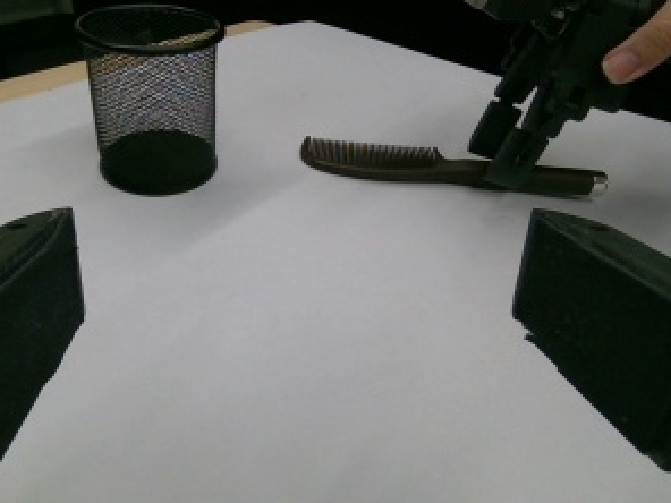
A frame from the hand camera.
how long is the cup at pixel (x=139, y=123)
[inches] I'd say 5.0in.
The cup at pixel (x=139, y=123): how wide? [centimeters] The cup at pixel (x=139, y=123): about 7.5cm.
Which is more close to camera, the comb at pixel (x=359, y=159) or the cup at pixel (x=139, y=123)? The cup is closest.
